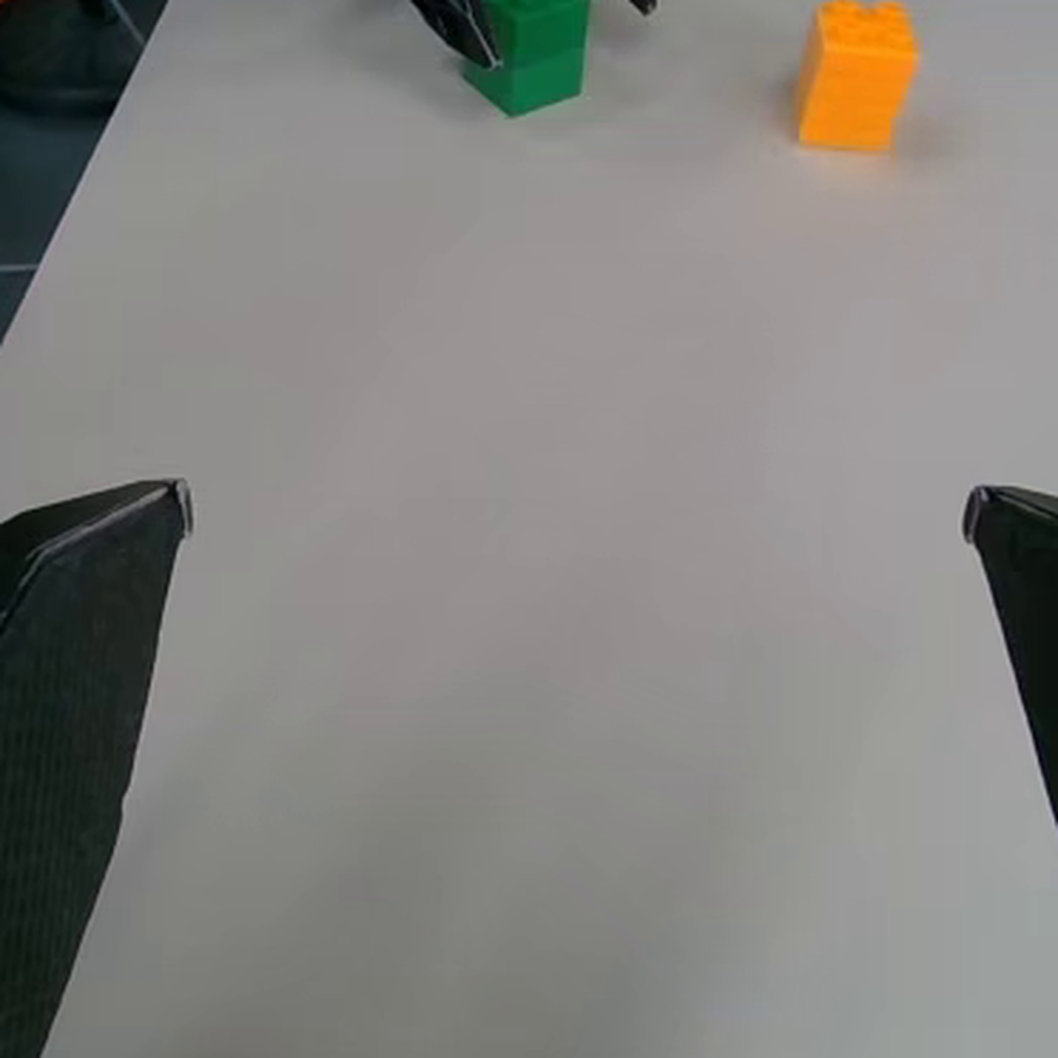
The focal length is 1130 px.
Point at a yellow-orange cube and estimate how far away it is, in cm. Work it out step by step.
Location: (857, 63)
Opposite edges: (849, 146), (864, 7)
Apparent span = sqrt((864 - 849)**2 + (146 - 7)**2) = 140 px
Real span ~ 4.2 cm
Depth = focal length * real span / apparent span = 1130 * 4.2 / 140 = 33.9 cm
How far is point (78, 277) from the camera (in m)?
0.310
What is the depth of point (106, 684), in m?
0.082
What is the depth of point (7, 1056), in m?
0.065
